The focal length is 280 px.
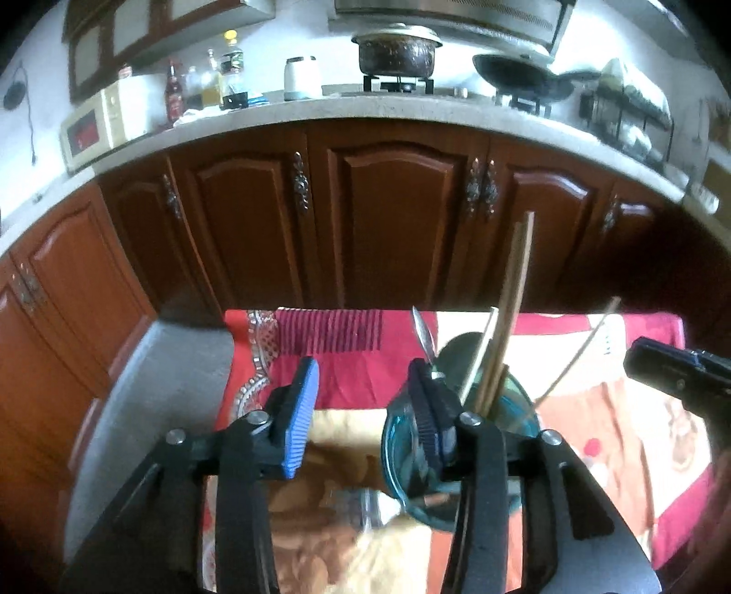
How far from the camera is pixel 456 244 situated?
68.1 cm

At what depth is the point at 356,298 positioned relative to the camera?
33.12 inches

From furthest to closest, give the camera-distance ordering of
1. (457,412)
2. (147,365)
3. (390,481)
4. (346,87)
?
(147,365), (346,87), (390,481), (457,412)

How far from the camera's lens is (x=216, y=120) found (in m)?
0.485

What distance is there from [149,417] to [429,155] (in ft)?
3.944

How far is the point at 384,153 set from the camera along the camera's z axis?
1.794 feet

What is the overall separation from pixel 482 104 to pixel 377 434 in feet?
2.124

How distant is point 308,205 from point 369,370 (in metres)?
0.469

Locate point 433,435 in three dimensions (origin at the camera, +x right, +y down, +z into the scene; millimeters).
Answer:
(22, 41, 76)

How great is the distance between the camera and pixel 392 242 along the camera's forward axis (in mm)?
699

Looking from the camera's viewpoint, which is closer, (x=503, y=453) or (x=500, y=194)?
(x=503, y=453)

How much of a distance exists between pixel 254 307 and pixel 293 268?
0.242m

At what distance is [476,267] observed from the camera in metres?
0.721

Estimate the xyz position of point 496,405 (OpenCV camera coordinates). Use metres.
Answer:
(0.103, 0.080, 0.185)

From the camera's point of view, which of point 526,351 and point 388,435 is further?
point 526,351

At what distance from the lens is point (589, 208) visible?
0.541 m

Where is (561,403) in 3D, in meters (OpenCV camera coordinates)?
(0.266, 0.138, 0.285)

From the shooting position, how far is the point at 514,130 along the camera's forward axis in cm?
44.9

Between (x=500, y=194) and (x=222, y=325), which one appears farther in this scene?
(x=222, y=325)

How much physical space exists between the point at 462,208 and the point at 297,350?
502mm

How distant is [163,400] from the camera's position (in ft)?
2.654

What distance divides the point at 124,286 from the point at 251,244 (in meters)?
0.611

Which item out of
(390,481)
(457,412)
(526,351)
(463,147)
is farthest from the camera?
(463,147)
